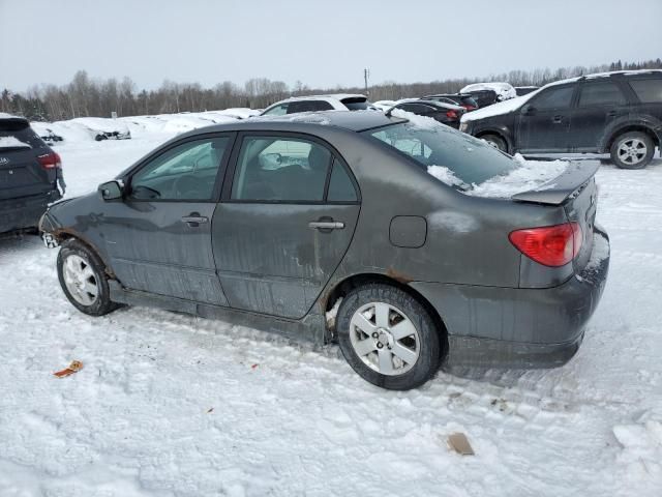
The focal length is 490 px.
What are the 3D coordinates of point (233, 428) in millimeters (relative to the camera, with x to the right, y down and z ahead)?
(-553, 1015, 2748)

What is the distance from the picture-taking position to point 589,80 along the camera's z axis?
910 cm

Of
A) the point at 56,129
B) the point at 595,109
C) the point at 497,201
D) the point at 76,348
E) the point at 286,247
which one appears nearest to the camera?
the point at 497,201

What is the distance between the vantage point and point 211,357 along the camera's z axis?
3520 millimetres

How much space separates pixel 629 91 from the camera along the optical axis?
875 centimetres

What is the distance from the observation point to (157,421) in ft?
9.35

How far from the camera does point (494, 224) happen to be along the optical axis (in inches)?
98.0

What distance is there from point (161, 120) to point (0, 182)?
39.3m

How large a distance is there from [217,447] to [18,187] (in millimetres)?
4850

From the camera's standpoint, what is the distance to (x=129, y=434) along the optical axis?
2.75 m

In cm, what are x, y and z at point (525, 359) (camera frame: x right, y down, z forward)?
(104, 59, 260)

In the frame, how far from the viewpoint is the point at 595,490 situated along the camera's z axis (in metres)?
2.17

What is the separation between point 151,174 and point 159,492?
2.39 meters

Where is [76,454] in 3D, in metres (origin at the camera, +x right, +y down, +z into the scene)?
(-1.36, 1.10, 2.60)

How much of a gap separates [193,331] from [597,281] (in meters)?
2.91

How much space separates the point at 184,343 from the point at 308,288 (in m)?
1.28

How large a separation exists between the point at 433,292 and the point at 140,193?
2.44m

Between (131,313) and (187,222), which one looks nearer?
(187,222)

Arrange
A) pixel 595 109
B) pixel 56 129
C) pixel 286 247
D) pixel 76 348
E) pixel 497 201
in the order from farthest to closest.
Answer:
1. pixel 56 129
2. pixel 595 109
3. pixel 76 348
4. pixel 286 247
5. pixel 497 201

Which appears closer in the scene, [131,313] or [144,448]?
[144,448]

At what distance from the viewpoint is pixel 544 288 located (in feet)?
8.05

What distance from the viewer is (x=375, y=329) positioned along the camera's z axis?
293 cm
